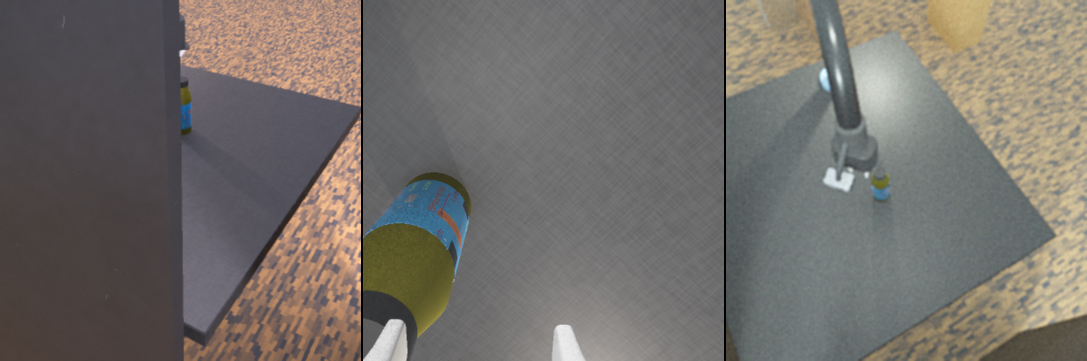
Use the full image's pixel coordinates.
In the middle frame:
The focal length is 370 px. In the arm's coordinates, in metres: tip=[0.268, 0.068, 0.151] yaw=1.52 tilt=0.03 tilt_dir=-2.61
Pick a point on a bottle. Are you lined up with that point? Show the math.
Bottle: pixel (395, 275)
Going straight down, the gripper lands at: (497, 170)
Gap right in the picture ≈ -0.033 m
Gap up in the picture ≈ -0.009 m
Picture right, in the arm's axes = (cos(yaw), sin(yaw)) = (cos(1.52), sin(1.52)) = (0.051, 0.999)
Picture up, in the arm's axes = (-sin(yaw), cos(yaw)) = (-0.999, 0.051)
Move = gap right * picture right + gap up * picture up = -0.033 * (0.051, 0.999) + (-0.009) * (-0.999, 0.051) = (0.007, -0.033) m
Target = tip + move = (0.268, 0.068) + (0.007, -0.033) = (0.275, 0.035) m
Distance to move = sqrt(0.007^2 + (-0.033)^2) = 0.034 m
Lined up (within 0.02 m)? 0.034 >= 0.02, so no
